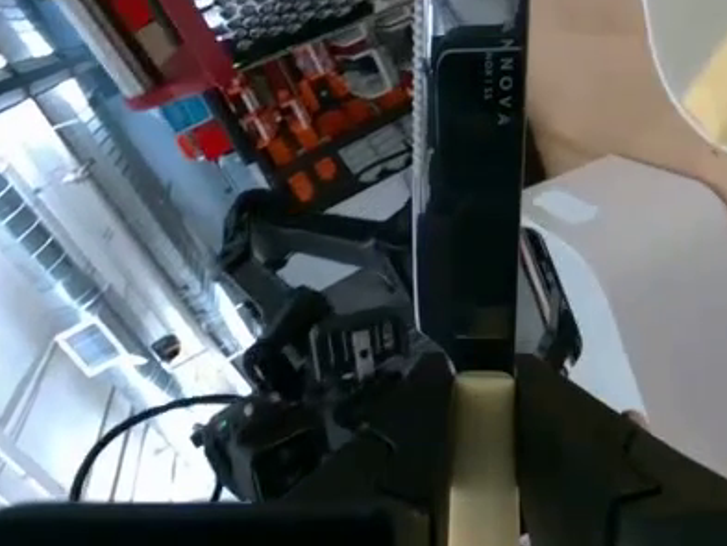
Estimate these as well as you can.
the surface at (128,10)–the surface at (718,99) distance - 0.30 m
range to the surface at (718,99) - 0.13 m
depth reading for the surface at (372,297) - 0.52 m
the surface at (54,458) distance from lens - 3.28 m
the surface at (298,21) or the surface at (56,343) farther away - the surface at (56,343)
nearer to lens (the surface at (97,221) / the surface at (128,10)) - the surface at (128,10)
